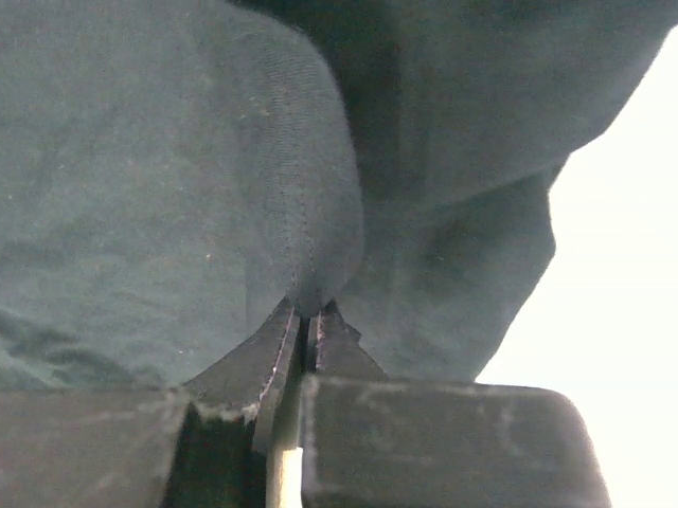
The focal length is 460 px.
The spot at 216,49 or the spot at 450,336: which one is nearer the camera? The spot at 216,49.
Quick one: how much further out is the spot at 10,135 than the spot at 492,148 in inches? About 1.8 inches.
In this image, which is closer: the spot at 641,85 or the spot at 394,468? The spot at 394,468.
More than 20 inches between the camera and the spot at 537,372? No.
Could you work out the distance between the spot at 394,468 and the spot at 641,85 in inches? About 4.9 inches.
